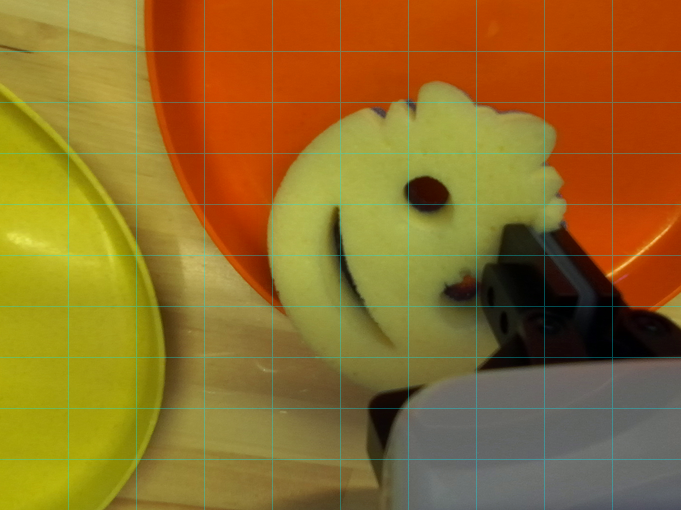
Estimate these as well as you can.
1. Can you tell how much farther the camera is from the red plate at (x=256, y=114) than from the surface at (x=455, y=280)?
Approximately 3.2 cm.
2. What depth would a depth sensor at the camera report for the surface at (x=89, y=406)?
Approximately 22.7 cm.
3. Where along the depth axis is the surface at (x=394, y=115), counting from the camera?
Approximately 15.0 cm.
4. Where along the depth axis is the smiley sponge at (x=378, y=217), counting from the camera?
Approximately 16.2 cm.
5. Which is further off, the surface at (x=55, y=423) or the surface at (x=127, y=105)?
The surface at (x=55, y=423).
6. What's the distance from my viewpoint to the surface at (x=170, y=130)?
Approximately 17.2 cm.
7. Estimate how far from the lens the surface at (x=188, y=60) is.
Approximately 17.6 cm.
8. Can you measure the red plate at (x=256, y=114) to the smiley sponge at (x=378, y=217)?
Approximately 6.9 cm.
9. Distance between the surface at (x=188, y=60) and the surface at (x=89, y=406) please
Approximately 15.8 cm.
